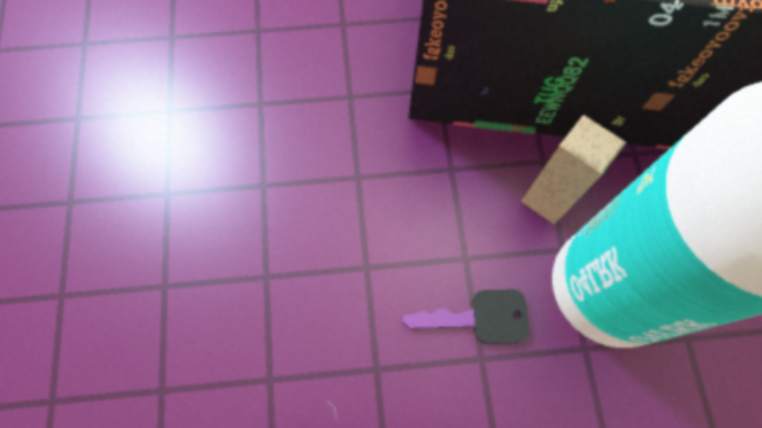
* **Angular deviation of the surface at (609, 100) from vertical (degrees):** 0
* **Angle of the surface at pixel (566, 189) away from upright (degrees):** 0
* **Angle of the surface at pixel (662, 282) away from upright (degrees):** 0
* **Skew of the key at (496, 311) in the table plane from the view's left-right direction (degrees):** 2
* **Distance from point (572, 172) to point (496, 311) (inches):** 2.5
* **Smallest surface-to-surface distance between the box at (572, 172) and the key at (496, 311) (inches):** 1.5
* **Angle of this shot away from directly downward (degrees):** 22
